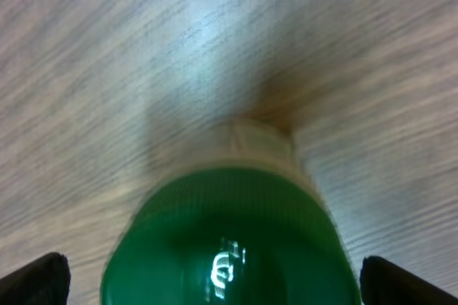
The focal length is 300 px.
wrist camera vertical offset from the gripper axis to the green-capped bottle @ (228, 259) It's 2.3 centimetres up.
